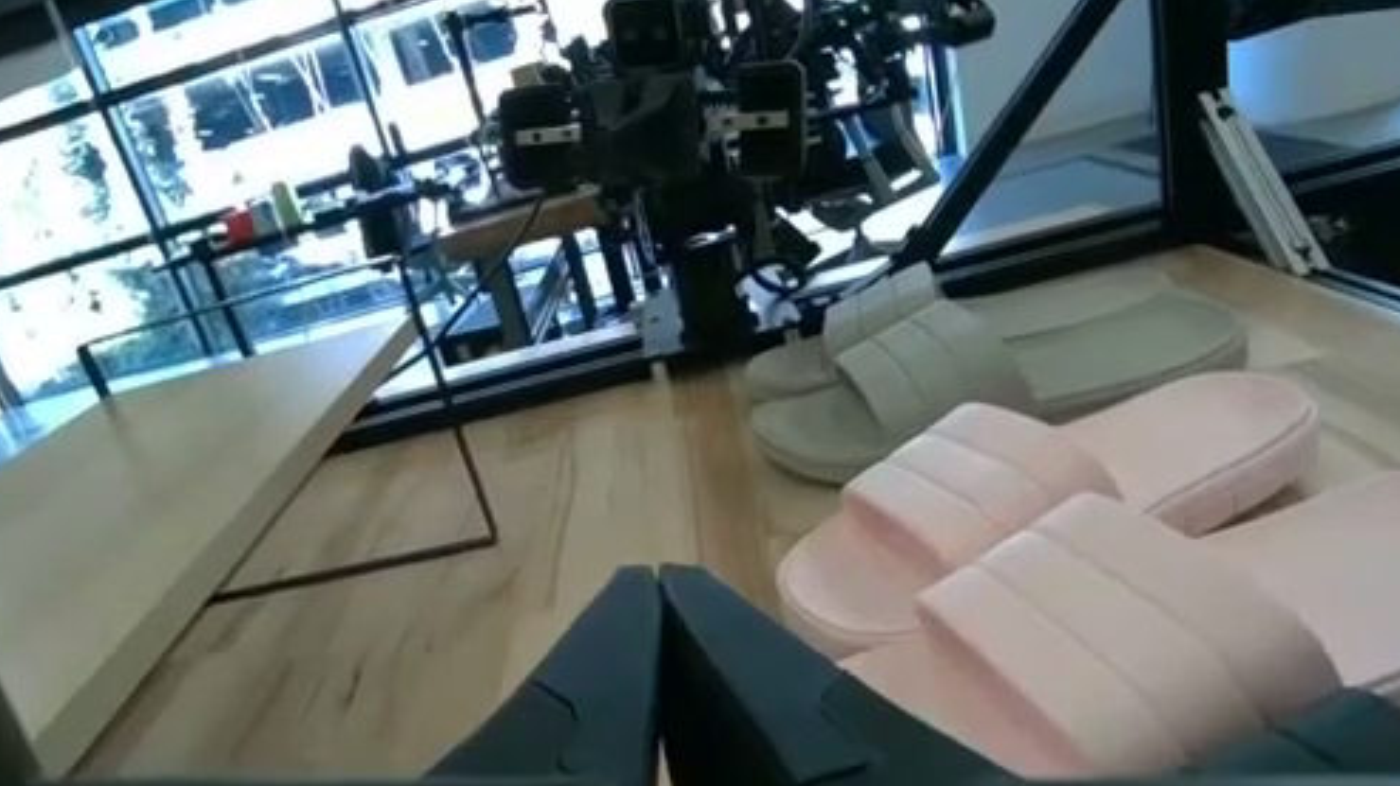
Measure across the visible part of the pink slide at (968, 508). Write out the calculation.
True span ≈ 24.6 cm
Endpoints: (778, 575), (1301, 393)
Span in pixels = √((1301 - 778)² + (575 - 393)²) = 554 px
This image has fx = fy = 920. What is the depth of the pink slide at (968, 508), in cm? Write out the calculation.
Depth = focal length × true span / span in pixels = 920 × 24.6 / 554 = 40.9 cm
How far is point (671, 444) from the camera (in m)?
0.627
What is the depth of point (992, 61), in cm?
357.5
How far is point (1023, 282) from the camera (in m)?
0.723
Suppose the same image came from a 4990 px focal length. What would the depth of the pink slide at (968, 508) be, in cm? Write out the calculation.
Depth = focal length × true span / span in pixels = 4990 × 24.6 / 554 = 221.6 cm
